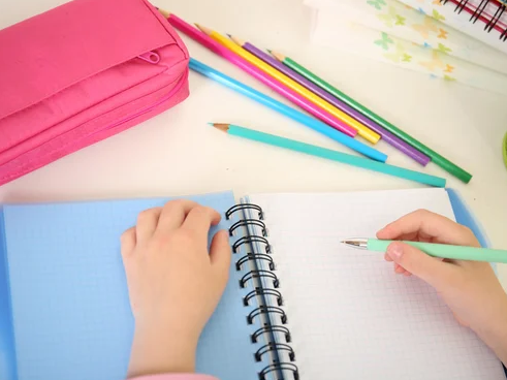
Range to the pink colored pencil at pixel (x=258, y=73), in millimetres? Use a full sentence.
In camera coordinates, the pink colored pencil at pixel (x=258, y=73) has a depth of 689 millimetres.

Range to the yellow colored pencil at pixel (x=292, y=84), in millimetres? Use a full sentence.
In camera coordinates, the yellow colored pencil at pixel (x=292, y=84) has a depth of 689 millimetres.

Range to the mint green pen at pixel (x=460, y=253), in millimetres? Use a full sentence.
In camera coordinates, the mint green pen at pixel (x=460, y=253) has a depth of 584 millimetres.

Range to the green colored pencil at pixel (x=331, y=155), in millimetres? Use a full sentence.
In camera coordinates, the green colored pencil at pixel (x=331, y=155) has a depth of 672 millimetres.

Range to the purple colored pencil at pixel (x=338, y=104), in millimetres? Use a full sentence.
In camera coordinates, the purple colored pencil at pixel (x=338, y=104) has a depth of 691 millimetres.

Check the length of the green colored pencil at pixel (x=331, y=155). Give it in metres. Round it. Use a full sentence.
Based on the photo, the length of the green colored pencil at pixel (x=331, y=155) is estimated at 0.17 metres.

